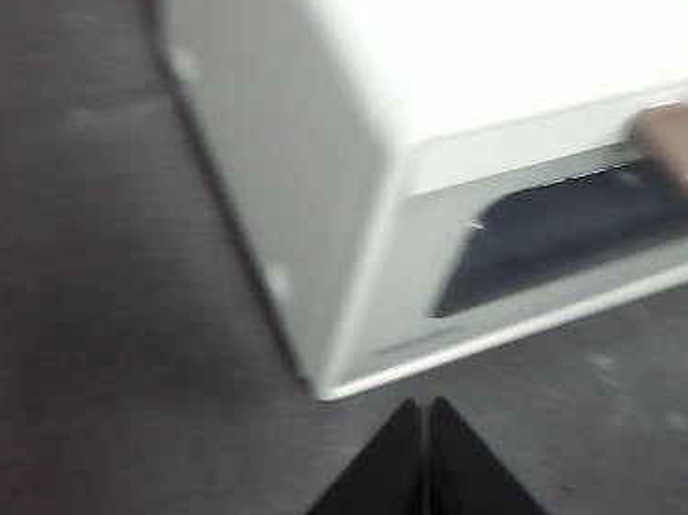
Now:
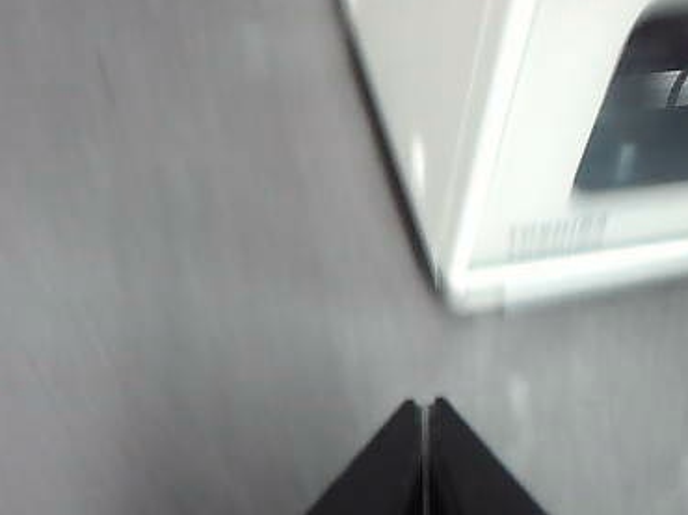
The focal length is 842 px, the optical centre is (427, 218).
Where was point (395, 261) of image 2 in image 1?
[258, 358]
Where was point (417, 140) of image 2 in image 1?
[280, 267]
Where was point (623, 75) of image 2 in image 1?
[470, 241]
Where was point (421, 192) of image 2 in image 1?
[285, 302]
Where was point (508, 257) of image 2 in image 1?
[372, 371]
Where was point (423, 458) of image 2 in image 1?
on the gripper
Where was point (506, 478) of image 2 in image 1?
on the gripper
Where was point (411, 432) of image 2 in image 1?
on the gripper
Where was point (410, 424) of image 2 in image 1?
on the gripper
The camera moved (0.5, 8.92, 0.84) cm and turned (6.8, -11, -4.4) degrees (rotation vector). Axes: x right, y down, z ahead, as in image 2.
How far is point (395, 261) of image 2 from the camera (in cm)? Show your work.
Same point in image 1: (258, 358)
Lens distortion: small
Corrected for the turn = (258, 358) rotated by (-6.8, 11, 4.4) degrees = (406, 452)
Parallax in y = 452 - 261 = 191 px
Pixels from centre = 452 - 218 = 234 px
Depth = (focal length * move down - pixels from centre * move ahead) / parallax = (842 * 8.92 - 234 * 0.84) / 191 = (7510.64 - 196.56) / 191 = 7314.08 / 191 = 38.3 cm
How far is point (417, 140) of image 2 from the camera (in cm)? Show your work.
Same point in image 1: (280, 267)
Lens distortion: small
Corrected for the turn = (280, 267) rotated by (-6.8, 11, 4.4) degrees = (435, 362)
Parallax in y = 362 - 140 = 222 px
Pixels from centre = 362 - 218 = 144 px
Depth = (focal length * move down - pixels from centre * move ahead) / parallax = (842 * 8.92 - 144 * 0.84) / 222 = (7510.64 - 120.96) / 222 = 7389.68 / 222 = 33.3 cm
